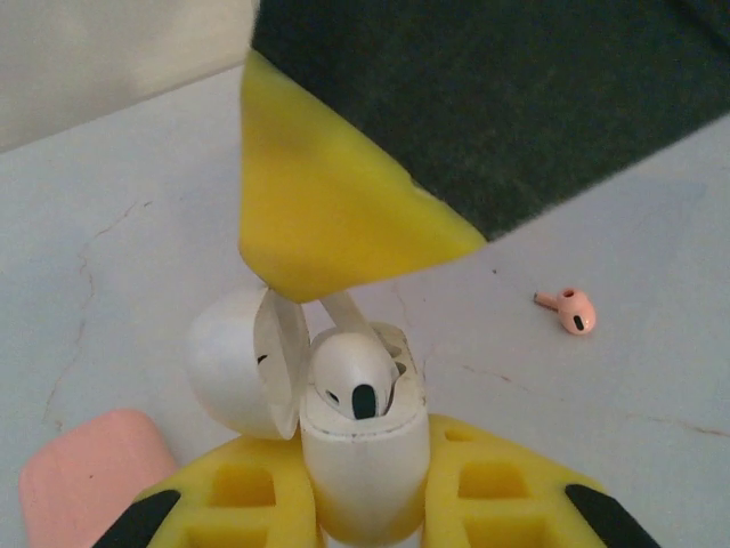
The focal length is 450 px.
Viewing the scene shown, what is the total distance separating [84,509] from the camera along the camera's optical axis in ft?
0.449

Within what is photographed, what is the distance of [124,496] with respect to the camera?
14.1 cm

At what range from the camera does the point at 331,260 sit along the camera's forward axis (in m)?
0.064

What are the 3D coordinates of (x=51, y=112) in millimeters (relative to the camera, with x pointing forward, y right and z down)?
(491, -347, -178)

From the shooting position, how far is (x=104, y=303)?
24.8 cm

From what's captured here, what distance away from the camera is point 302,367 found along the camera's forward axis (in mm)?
78

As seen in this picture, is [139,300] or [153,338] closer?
[153,338]

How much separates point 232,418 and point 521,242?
9.30 inches

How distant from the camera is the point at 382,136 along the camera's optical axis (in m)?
0.049

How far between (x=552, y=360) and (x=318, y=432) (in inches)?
6.44

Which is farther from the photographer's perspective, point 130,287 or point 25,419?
point 130,287

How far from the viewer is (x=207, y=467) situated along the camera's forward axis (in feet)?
0.221

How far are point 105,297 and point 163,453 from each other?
0.428ft

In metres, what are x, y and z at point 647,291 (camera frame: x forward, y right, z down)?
(0.229, 0.145, 0.009)

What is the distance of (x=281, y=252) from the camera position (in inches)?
2.67

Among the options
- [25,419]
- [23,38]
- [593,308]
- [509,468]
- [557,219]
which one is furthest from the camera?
[23,38]

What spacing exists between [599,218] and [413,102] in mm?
278

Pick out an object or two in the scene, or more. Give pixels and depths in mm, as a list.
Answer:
- white charging case [365, 458]: 61 mm
- white earbud [355, 380]: 64 mm
